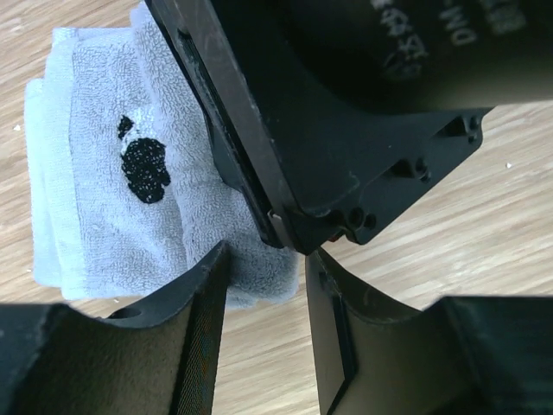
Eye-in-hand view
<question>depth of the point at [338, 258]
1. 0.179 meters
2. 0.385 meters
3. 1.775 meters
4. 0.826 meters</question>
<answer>1</answer>
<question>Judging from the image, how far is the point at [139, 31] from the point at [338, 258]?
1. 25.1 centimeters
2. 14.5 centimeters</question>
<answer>2</answer>
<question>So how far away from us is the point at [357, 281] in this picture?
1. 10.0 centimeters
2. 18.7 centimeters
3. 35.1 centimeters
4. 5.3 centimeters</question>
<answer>1</answer>
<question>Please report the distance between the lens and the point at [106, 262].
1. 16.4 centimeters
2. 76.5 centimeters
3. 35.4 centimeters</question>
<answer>1</answer>
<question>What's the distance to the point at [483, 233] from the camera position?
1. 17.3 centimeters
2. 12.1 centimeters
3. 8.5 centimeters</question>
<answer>1</answer>
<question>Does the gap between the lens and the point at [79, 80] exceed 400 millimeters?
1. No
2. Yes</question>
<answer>1</answer>
